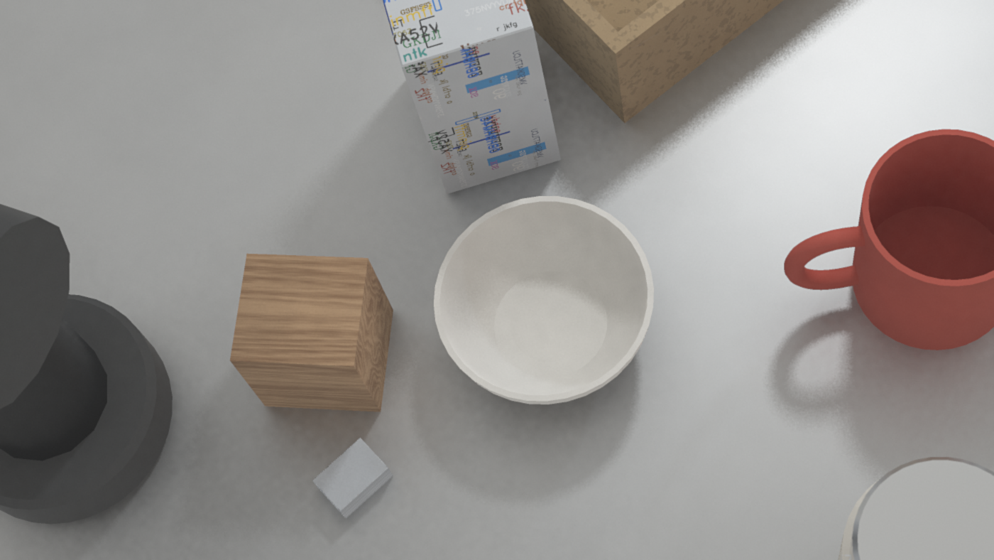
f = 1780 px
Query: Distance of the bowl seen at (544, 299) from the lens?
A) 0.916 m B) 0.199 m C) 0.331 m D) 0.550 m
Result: A) 0.916 m
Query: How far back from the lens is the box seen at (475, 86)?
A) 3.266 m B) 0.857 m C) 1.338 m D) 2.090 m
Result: B) 0.857 m
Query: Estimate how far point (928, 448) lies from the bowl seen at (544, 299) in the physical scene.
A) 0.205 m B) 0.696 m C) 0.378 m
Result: A) 0.205 m
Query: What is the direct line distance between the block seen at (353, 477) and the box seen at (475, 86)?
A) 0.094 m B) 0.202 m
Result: B) 0.202 m
